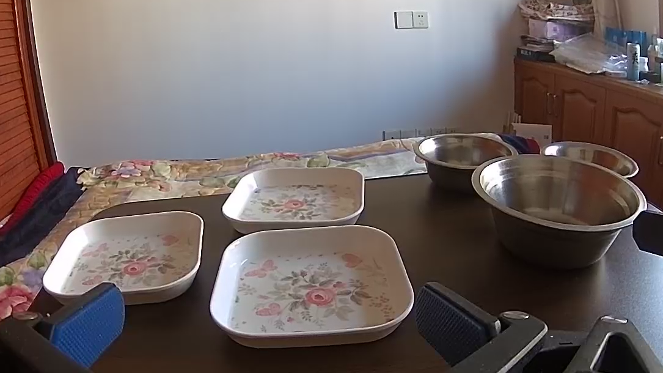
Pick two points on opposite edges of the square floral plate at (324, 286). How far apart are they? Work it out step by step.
True size ≈ 15.5 cm
Edge pixels: (212, 293), (409, 280)
Size in pixels = √((409 − 212)² + (293 − 280)²) = 197 px
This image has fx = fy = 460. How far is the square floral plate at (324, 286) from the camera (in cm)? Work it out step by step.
Depth = focal length × true size / size in pixels = 460 × 15.5 / 197 = 36.2 cm
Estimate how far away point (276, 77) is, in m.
2.195
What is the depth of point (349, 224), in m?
0.444
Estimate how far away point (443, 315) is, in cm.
11.3
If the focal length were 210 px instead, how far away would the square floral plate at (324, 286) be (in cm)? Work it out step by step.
Depth = focal length × true size / size in pixels = 210 × 15.5 / 197 = 16.5 cm
